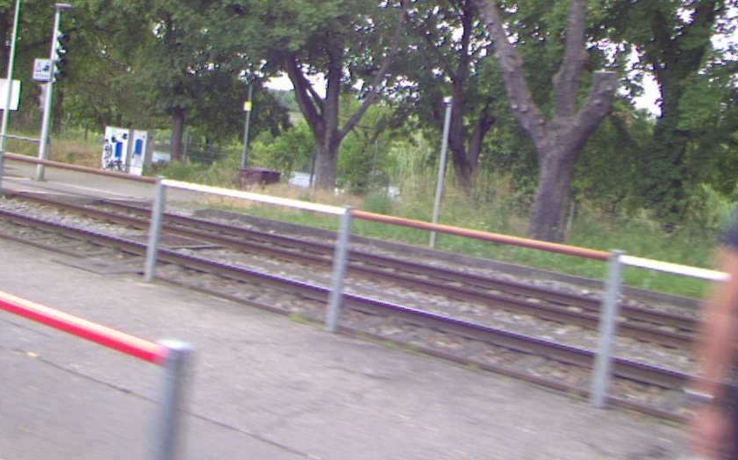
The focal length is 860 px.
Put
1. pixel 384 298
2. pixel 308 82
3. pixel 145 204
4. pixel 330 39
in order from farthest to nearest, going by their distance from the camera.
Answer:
pixel 308 82 > pixel 330 39 > pixel 145 204 > pixel 384 298

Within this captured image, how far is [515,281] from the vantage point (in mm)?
12930

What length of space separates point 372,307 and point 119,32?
71.5ft

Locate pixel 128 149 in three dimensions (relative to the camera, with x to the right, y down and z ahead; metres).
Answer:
(-7.21, -2.34, 25.74)

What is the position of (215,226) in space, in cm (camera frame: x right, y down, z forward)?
(-281, -8, 1574)

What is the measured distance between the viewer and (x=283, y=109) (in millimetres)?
28105

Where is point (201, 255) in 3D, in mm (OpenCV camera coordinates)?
(-2302, 336, 11823)

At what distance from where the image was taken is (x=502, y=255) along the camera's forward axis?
13.7 metres

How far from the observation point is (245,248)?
13.2 m

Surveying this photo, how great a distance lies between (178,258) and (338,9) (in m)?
9.09

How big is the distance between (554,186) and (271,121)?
15.6 meters

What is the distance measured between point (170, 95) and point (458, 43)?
9877 mm

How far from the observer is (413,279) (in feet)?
37.4

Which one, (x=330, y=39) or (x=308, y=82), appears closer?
(x=330, y=39)

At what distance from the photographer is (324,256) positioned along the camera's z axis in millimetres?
14151

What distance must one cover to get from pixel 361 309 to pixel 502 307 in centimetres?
217

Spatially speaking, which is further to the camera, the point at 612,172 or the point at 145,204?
the point at 612,172

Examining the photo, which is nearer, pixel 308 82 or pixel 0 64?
pixel 308 82

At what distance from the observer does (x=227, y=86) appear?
2657 cm

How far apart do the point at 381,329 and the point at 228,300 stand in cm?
153

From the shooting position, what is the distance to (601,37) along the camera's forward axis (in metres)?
23.9

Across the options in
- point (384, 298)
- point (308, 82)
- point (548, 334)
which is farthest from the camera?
point (308, 82)

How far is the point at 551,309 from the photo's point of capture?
10300 mm
